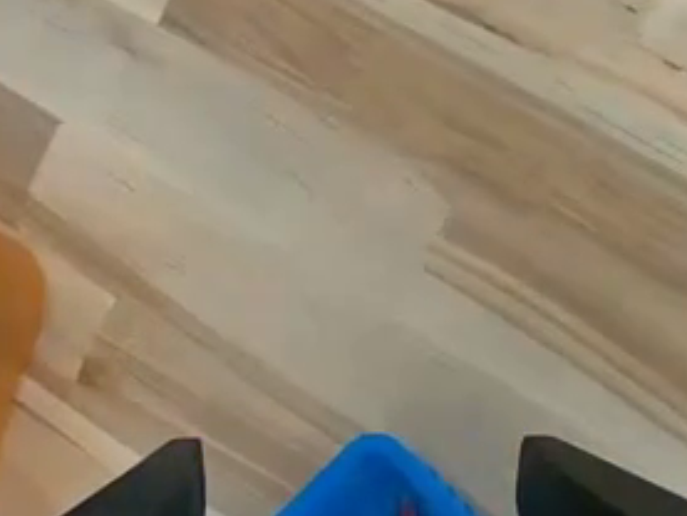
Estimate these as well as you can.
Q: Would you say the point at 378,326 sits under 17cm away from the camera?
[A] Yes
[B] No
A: [B] No
